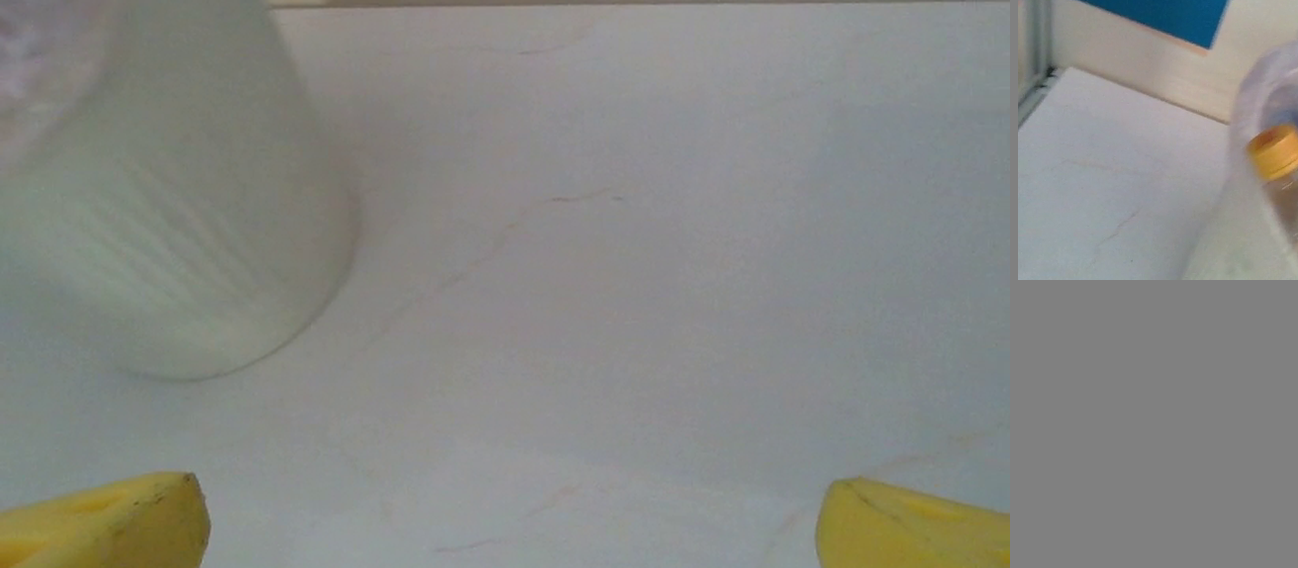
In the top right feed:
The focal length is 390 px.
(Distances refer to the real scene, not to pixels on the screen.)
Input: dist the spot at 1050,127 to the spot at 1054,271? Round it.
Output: My estimate is 22 centimeters.
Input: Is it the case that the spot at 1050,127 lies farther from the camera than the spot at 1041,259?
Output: yes
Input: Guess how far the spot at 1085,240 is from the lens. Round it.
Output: Roughly 49 centimeters from the viewpoint.
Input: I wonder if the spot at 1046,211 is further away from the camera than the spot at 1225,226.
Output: yes
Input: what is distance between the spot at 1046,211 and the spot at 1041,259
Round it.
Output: My estimate is 6 centimeters.
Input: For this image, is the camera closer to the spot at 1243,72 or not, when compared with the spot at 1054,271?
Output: no
